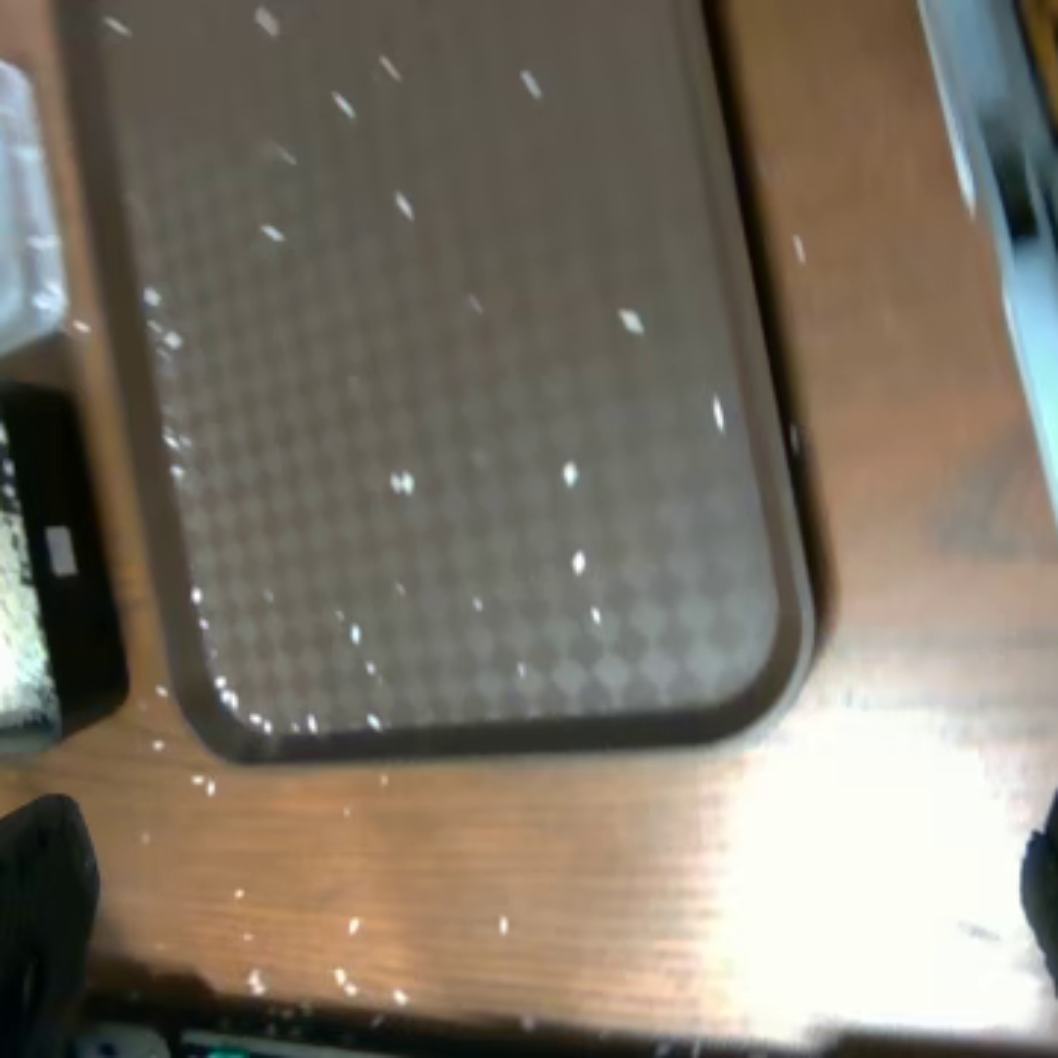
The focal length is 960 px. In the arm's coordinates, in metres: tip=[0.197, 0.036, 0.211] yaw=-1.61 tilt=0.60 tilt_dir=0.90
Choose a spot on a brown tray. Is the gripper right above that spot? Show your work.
Brown tray: pixel (415, 201)
Spot straight below the gripper: (903, 585)
Gap right in the picture ~ -0.179 m
Gap up in the picture ~ 0.133 m
Picture right, in the arm's axes = (cos(yaw), sin(yaw)) = (cos(-1.61), sin(-1.61)) = (-0.039, -0.999)
Picture up, in the arm's axes = (-sin(yaw), cos(yaw)) = (0.999, -0.039)
Move = gap right * picture right + gap up * picture up = -0.179 * (-0.039, -0.999) + 0.133 * (0.999, -0.039) = (0.140, 0.174) m
New position = tip + move = (0.197, 0.036) + (0.140, 0.174) = (0.337, 0.210) m
Distance to move = sqrt(0.140**2 + 0.174**2) = 0.223 m
Lined up (within 0.02 m)? 0.223 >= 0.02, so no
